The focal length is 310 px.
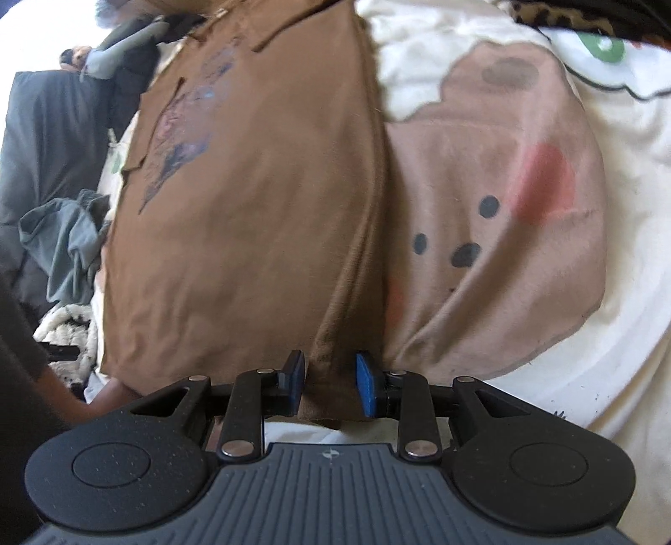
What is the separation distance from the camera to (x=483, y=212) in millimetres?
131

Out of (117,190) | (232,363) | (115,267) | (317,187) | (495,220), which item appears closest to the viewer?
(495,220)

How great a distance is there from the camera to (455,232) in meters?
0.140

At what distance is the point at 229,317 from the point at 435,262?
15.4 centimetres

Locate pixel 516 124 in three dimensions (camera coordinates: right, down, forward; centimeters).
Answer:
(9.1, -7.7, 11.9)

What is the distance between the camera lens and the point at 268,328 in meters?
0.200

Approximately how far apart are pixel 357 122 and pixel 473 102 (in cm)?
7.1

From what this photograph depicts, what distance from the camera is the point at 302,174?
194mm

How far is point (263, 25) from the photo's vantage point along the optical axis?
28.6 centimetres

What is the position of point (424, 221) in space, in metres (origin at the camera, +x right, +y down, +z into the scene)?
(0.046, -0.030, 0.148)

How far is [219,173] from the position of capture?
253mm

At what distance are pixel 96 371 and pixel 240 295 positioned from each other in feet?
1.398

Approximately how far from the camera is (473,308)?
0.128 meters

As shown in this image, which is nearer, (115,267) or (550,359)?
(550,359)

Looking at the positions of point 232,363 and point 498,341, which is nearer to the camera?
point 498,341

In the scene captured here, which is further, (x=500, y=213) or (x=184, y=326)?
(x=184, y=326)

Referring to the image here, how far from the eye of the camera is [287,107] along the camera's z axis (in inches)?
8.43

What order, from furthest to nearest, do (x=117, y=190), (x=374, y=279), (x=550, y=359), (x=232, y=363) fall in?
(x=117, y=190) > (x=232, y=363) > (x=374, y=279) > (x=550, y=359)

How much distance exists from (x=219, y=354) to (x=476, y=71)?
0.854 ft

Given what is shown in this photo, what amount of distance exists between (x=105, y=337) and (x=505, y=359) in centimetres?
53.2

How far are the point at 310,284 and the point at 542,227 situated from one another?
127 mm

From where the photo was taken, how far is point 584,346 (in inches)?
3.74

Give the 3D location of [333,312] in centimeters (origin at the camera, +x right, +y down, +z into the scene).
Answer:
(0.1, 1.6, 15.7)
